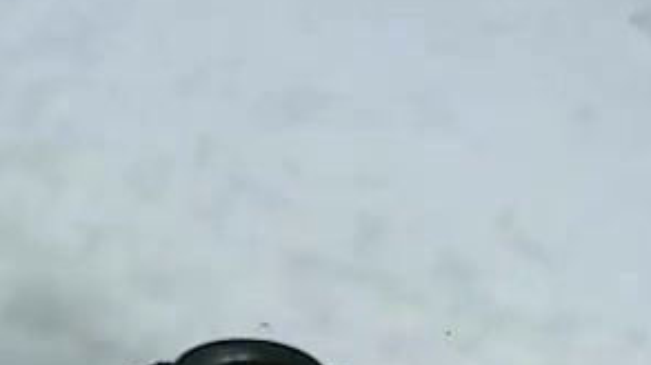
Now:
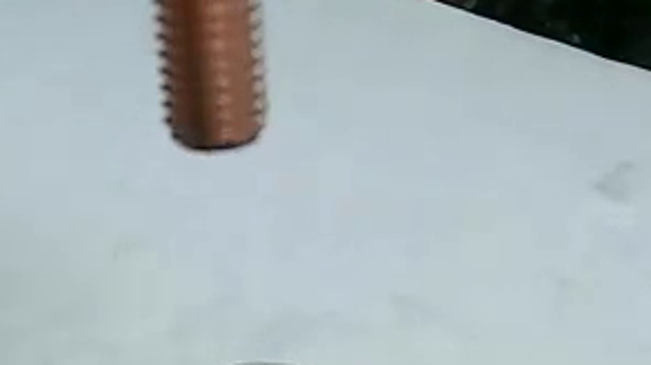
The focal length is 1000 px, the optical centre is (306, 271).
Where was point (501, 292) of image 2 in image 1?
[514, 114]
